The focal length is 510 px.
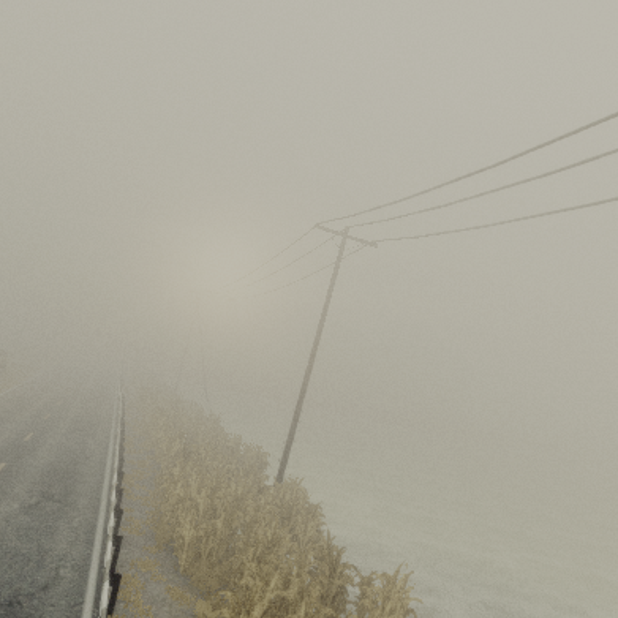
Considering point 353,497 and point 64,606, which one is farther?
point 353,497

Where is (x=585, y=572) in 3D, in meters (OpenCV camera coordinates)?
(12.28, 11.77, 23.12)

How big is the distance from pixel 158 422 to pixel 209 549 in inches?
637

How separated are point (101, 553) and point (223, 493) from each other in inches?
143

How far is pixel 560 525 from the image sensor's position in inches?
1279

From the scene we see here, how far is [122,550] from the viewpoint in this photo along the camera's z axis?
45.6 feet

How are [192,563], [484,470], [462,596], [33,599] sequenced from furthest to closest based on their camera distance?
1. [484,470]
2. [462,596]
3. [192,563]
4. [33,599]

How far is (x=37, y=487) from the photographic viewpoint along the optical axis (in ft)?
54.8

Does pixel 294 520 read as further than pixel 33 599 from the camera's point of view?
Yes

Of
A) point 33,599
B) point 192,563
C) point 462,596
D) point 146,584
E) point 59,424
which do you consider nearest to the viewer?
point 33,599

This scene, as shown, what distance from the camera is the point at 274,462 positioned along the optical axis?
3330cm

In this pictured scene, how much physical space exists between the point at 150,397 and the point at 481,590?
25575mm

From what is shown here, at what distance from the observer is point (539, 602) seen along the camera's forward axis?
58.0ft

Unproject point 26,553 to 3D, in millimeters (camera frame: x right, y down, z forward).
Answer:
(-6700, 5804, 12061)

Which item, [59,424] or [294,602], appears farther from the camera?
[59,424]
